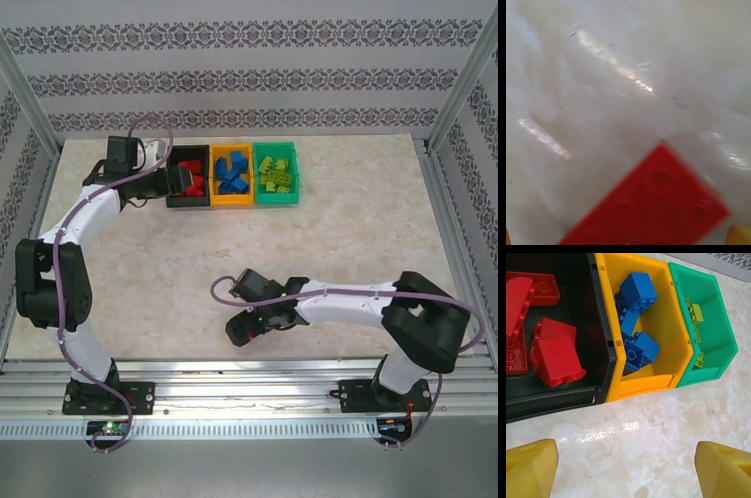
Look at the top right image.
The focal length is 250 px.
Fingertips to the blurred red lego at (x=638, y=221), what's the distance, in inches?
Around 0.7 in
